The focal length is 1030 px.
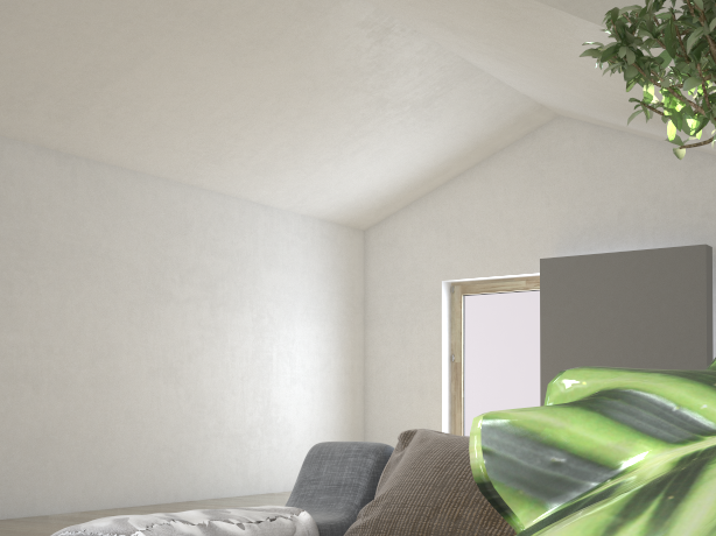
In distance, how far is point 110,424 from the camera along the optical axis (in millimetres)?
8380

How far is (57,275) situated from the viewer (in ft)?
26.7

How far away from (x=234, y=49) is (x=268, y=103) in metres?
0.85

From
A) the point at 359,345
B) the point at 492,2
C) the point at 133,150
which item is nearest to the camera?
the point at 492,2

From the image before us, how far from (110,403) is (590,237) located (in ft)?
15.4

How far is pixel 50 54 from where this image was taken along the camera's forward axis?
7.17 metres

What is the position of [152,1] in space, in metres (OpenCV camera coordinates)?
(-1.30, -1.68, 6.98)

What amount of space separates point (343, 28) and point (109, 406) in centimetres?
346

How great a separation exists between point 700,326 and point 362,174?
3512 mm

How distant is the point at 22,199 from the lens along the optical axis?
7.95m

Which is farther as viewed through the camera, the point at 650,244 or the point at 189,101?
the point at 650,244

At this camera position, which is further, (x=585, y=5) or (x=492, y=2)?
(x=492, y=2)

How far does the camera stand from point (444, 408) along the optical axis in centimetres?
1069

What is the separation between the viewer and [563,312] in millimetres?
9627

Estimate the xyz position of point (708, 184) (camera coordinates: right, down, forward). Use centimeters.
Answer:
(317, -76, 930)

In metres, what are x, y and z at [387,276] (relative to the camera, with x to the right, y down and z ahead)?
(0.32, 0.10, 11.24)

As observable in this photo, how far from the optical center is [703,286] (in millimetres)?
8876

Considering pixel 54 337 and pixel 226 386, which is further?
pixel 226 386

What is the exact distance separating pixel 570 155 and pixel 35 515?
5860mm

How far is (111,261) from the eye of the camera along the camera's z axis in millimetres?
8573

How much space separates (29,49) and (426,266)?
5.00 metres

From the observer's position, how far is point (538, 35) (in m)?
6.66

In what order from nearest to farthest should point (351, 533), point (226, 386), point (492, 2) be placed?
1. point (351, 533)
2. point (492, 2)
3. point (226, 386)
